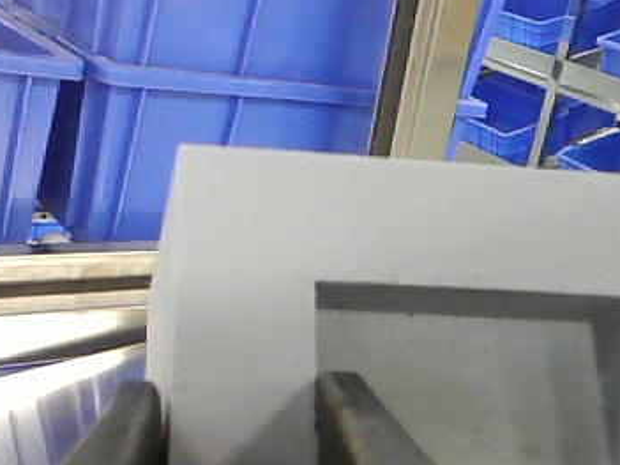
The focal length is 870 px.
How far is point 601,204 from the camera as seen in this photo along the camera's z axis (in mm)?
137

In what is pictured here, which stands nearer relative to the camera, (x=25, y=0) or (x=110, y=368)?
(x=110, y=368)

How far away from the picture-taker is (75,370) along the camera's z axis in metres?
0.655

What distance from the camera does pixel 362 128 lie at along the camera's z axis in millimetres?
893

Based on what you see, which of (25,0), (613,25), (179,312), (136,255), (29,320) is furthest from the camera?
(613,25)

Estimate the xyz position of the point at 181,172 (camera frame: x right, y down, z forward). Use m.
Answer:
(-0.019, -0.009, 0.125)

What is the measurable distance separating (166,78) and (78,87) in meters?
0.082

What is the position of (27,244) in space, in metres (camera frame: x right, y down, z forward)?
(-0.229, 0.010, 0.695)

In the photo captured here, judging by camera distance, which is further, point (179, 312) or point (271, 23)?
point (271, 23)

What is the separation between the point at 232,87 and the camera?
2.517ft

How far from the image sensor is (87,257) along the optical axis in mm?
710

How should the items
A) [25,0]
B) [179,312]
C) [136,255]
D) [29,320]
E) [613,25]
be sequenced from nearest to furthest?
[179,312]
[29,320]
[136,255]
[25,0]
[613,25]

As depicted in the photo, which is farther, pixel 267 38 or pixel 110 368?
pixel 267 38

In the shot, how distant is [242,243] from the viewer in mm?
123

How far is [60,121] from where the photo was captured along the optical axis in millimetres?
762

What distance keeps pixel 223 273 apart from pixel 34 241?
0.674m

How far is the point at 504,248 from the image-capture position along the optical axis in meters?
0.131

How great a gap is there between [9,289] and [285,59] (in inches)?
12.79

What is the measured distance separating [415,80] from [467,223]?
666 mm

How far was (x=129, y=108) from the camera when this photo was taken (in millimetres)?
733

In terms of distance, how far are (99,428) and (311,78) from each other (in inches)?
29.78

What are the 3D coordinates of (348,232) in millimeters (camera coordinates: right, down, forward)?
(6, 0, 127)
